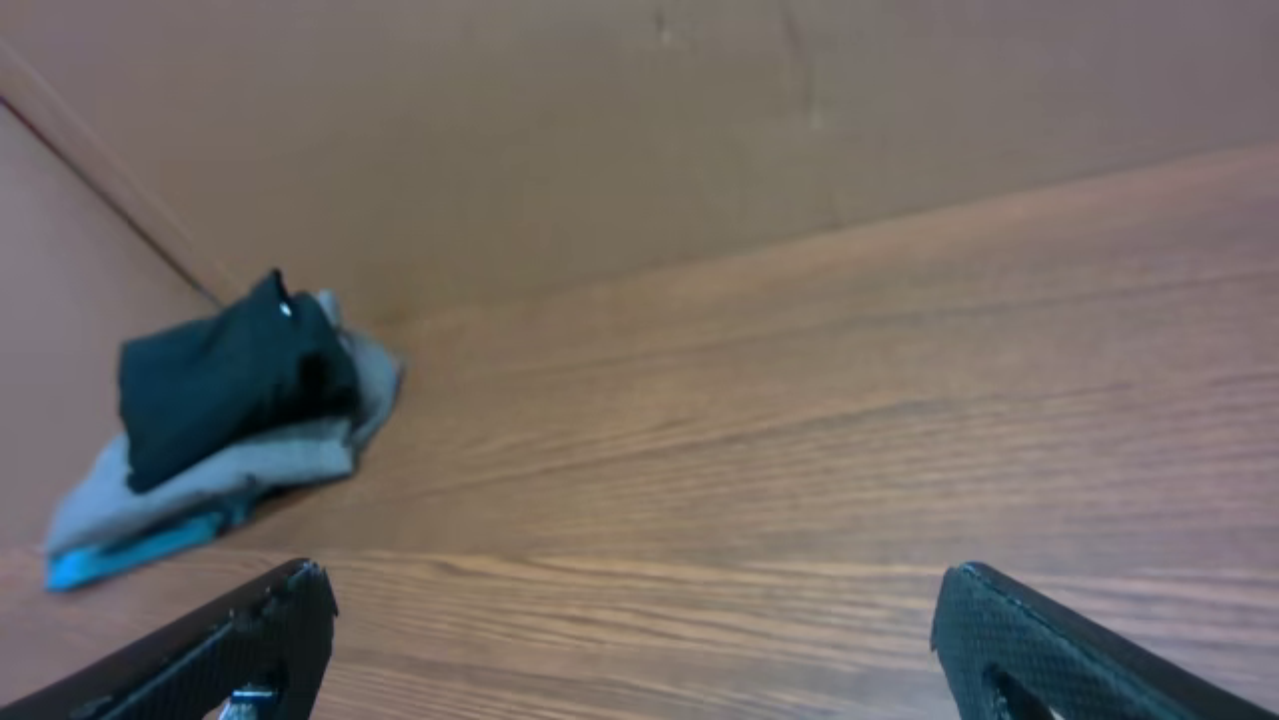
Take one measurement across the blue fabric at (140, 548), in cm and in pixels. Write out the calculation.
Actual span ≈ 20.5 cm
Endpoints: (47, 577), (248, 515)
Span in pixels = √((248 − 47)² + (577 − 515)²) = 210 px
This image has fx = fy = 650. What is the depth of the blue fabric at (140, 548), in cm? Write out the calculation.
Depth = focal length × actual span ÷ span in pixels = 650 × 20.5 ÷ 210 = 63.5 cm
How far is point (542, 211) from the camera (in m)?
0.694
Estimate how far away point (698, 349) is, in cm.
53.8
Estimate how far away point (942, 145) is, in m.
0.541
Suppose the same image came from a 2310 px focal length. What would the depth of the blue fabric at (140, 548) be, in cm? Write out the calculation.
Depth = focal length × actual span ÷ span in pixels = 2310 × 20.5 ÷ 210 = 225.5 cm
